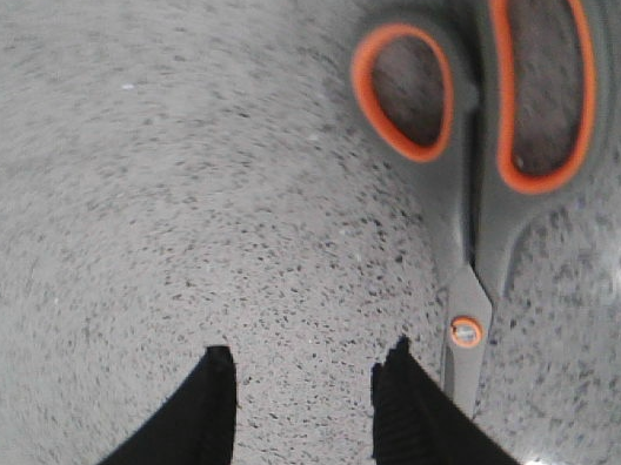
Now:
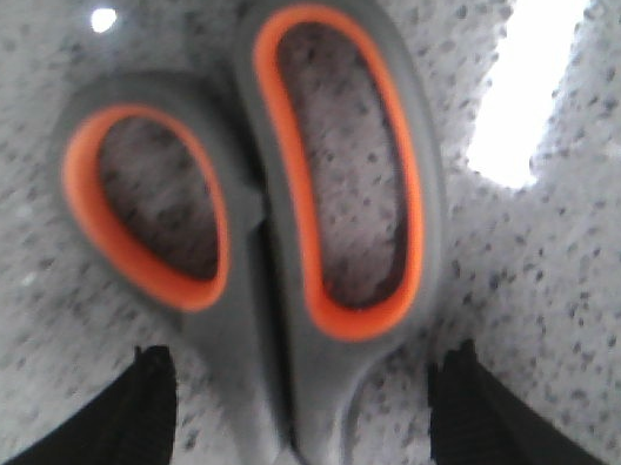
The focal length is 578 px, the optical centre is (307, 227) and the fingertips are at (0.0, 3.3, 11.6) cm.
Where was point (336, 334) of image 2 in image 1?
[516, 189]
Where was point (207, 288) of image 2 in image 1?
[430, 151]
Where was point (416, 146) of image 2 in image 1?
[597, 67]
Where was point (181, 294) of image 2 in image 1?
[411, 154]
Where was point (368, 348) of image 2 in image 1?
[537, 201]
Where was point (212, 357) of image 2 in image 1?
[424, 200]
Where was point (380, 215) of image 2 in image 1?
[562, 111]
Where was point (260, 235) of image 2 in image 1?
[473, 116]
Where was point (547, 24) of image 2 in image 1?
out of view
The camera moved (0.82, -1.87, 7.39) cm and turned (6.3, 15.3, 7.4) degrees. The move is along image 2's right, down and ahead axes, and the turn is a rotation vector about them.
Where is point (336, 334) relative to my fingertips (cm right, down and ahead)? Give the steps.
Same point in image 1: (516, 189)
Lens distortion: small
Without the rotation = (516, 189) rotated by (-6.3, -15.3, -7.4) degrees = (351, 238)
Disparity in y = 238 − 334 = -96 px
Pixels from centre = 238 − 227 = 11 px
Depth = (focal length × move down − pixels from centre × move ahead) ÷ disparity = (578 × (-1.87) − 11 × 7.39) ÷ (-96) = (-1080.86 − 81.29) ÷ (-96) = -1162.15 ÷ (-96) = 12.1 cm
Right of the camera = (x − centre x) × depth ÷ focal length = (336 − 307) × 12.1 ÷ 578 = 0.6 cm
Down from the camera = (y − centre y) × depth ÷ focal length = (334 − 227) × 12.1 ÷ 578 = 2.2 cm
Offset = (right, down, depth) − fingertips = (0.6, 2.2, 12.1) − (0.0, 3.3, 11.6) = (0.6, -1.1, 0.5) cm
Between the fingers? maybe
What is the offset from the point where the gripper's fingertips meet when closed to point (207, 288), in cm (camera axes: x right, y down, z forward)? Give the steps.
Same point in image 1: (430, 151)
Lens distortion: small
Without the rotation = (430, 151) rotated by (-6.3, -15.3, -7.4) degrees = (267, 211)
Disparity in y = 211 − 288 = -77 px
Pixels from centre = 211 − 227 = -16 px
Depth = (focal length × move down − pixels from centre × move ahead) ÷ disparity = (578 × (-1.87) − (-16) × 7.39) ÷ (-77) = (-1080.86 − (-118.24)) ÷ (-77) = -962.62 ÷ (-77) = 12.5 cm
Right of the camera = (x − centre x) × depth ÷ focal length = (207 − 307) × 12.5 ÷ 578 = -2.2 cm
Down from the camera = (y − centre y) × depth ÷ focal length = (288 − 227) × 12.5 ÷ 578 = 1.3 cm
Offset = (right, down, depth) − fingertips = (-2.2, 1.3, 12.5) − (0.0, 3.3, 11.6) = (-2.2, -2.0, 0.9) cm
Between the fingers? no
